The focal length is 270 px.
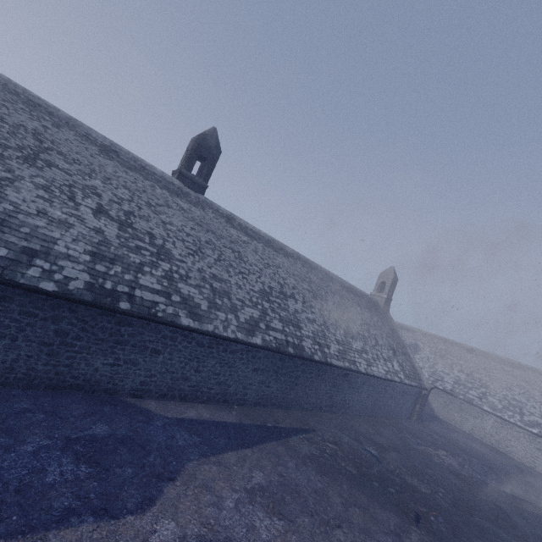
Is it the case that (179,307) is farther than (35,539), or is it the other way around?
(179,307)

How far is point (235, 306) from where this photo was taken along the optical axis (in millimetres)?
12516

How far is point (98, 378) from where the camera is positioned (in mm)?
8680

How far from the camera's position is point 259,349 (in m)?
12.4

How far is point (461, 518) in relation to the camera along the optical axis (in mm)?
10438

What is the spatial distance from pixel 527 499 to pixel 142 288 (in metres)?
23.6

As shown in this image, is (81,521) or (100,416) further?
(100,416)

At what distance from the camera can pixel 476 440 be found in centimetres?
2545

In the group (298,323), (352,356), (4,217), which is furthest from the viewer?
(352,356)

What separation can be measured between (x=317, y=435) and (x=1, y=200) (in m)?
14.6

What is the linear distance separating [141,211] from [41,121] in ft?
16.6

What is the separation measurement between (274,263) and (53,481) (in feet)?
46.3

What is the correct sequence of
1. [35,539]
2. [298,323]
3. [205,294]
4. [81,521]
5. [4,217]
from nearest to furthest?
[35,539], [81,521], [4,217], [205,294], [298,323]

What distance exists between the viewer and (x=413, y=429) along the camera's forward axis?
66.5ft

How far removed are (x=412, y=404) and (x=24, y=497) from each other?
2557 centimetres

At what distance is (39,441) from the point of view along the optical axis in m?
6.19

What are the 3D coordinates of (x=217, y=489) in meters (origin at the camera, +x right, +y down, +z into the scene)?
(-1.38, 5.59, 6.95)

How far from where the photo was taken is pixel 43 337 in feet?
25.2

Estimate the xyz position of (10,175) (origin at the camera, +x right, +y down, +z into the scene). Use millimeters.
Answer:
(-8243, -3016, 8578)

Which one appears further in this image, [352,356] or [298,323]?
[352,356]

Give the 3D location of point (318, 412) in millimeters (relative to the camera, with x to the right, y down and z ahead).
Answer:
(2707, 8122, 15609)

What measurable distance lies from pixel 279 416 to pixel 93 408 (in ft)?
26.1

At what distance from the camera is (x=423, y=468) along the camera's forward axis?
13750 millimetres
